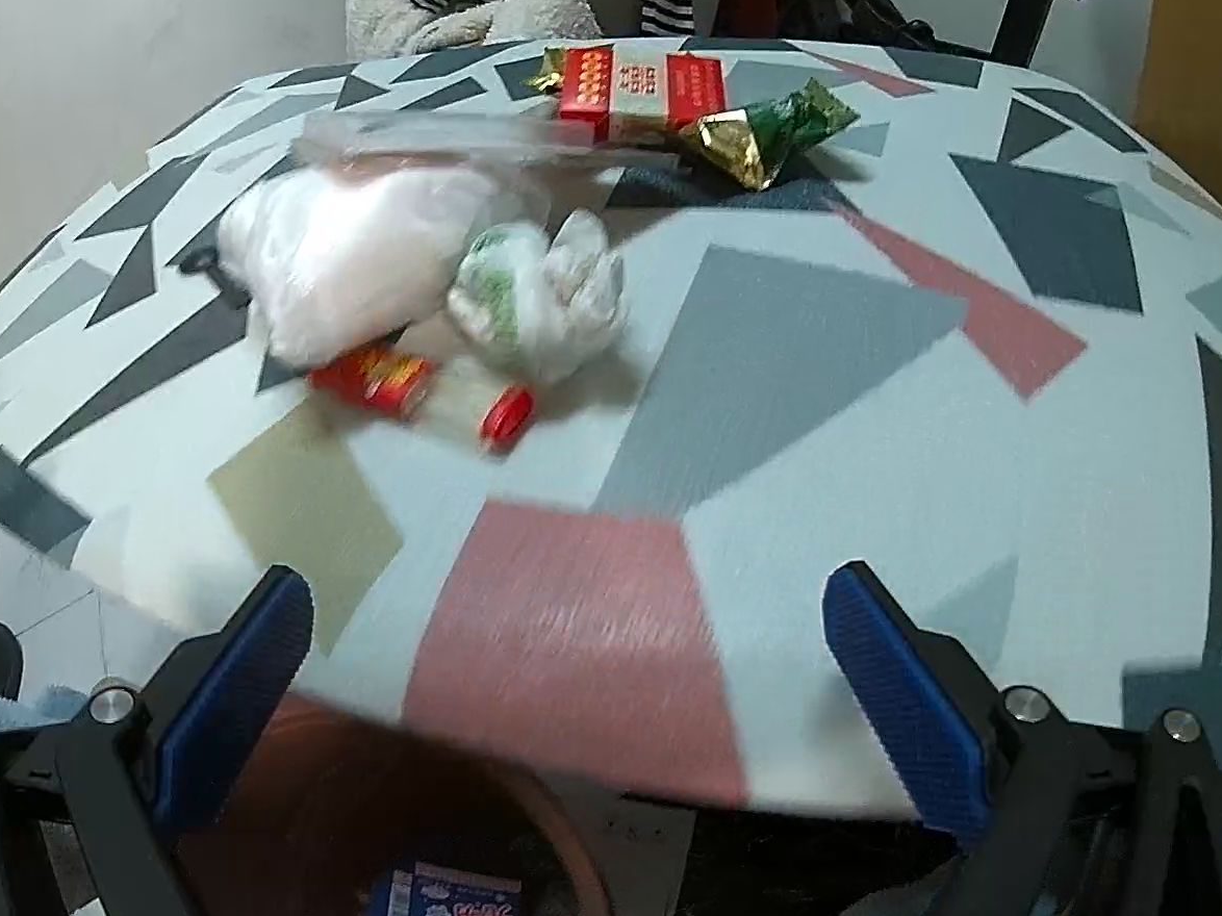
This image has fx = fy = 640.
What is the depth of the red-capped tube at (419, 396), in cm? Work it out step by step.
Physical size ≈ 2.3 cm
Opposite edges: (410, 425), (431, 360)
Size in pixels = sqrt((431 - 410)^2 + (425 - 360)^2) = 68 px
Distance = focal length * physical size / size in pixels = 640 * 2.3 / 68 = 21.6 cm
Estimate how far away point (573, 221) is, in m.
0.203
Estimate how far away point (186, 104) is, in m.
0.949
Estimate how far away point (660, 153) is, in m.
0.317
